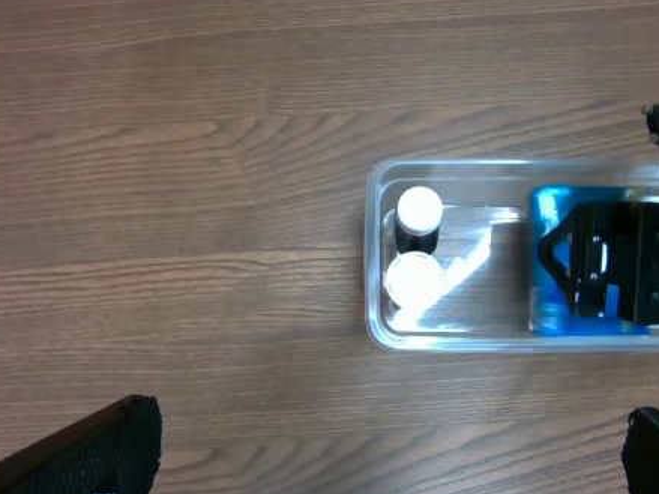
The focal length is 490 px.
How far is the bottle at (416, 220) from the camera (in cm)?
31.9
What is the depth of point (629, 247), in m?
0.263
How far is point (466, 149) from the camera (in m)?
0.447
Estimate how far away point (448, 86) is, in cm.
45.7
